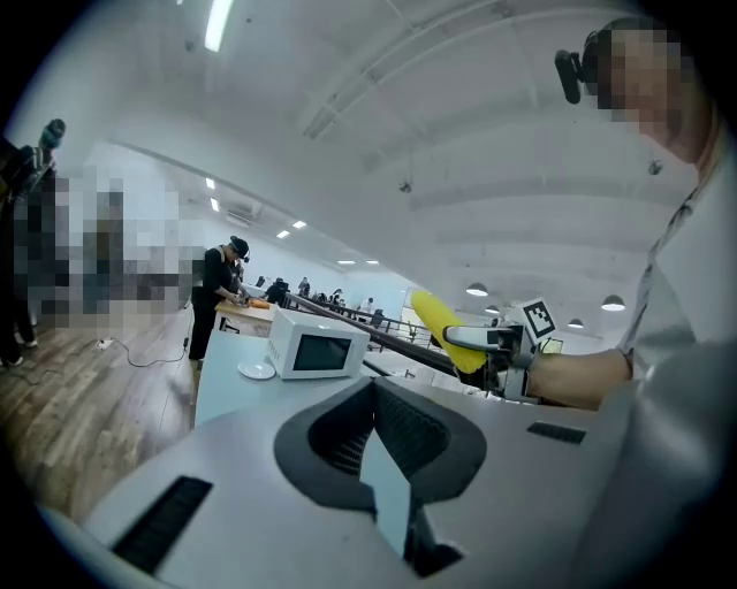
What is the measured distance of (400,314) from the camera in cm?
567.8

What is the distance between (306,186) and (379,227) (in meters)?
1.588

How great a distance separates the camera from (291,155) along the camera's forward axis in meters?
2.014

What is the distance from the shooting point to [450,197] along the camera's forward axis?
9.801 feet

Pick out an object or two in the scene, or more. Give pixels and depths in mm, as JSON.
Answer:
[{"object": "cob", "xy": [443, 329], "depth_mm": 220}]

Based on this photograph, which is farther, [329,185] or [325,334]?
[329,185]

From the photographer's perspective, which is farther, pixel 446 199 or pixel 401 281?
pixel 401 281

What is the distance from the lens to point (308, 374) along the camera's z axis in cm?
70.1

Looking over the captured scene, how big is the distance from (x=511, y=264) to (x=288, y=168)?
5693 millimetres

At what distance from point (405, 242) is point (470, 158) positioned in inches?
87.95

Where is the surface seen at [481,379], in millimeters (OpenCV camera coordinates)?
(170, 131, 226)

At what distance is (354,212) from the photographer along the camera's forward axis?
2921 millimetres

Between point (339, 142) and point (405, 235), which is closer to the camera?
point (339, 142)

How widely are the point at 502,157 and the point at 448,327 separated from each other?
3.160m

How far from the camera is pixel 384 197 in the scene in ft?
10.718

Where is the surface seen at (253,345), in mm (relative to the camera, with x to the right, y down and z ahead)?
(-658, 288, 839)

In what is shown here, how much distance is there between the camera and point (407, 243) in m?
4.033

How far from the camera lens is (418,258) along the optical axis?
4459 mm
